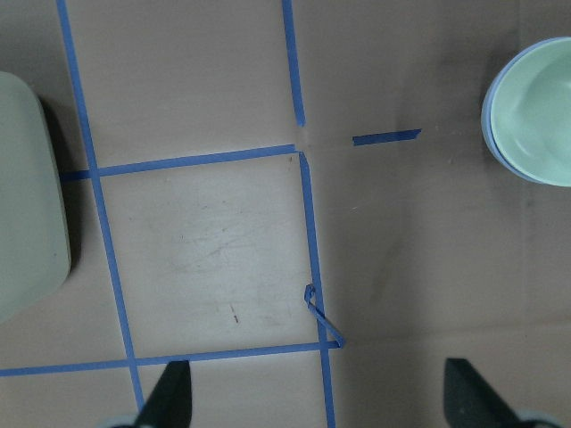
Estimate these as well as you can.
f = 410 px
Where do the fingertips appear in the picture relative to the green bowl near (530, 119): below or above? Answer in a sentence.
In the picture, the fingertips are below the green bowl near (530, 119).
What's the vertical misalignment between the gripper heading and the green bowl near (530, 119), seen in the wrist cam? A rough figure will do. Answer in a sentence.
Jog 13 centimetres up.
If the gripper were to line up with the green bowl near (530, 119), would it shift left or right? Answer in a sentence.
Pretty sure it's right.
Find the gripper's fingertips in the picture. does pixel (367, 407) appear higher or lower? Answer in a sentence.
In the picture, pixel (367, 407) appears lower than the gripper's fingertips.
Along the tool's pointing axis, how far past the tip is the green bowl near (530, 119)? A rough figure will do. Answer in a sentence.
It's 28 centimetres.
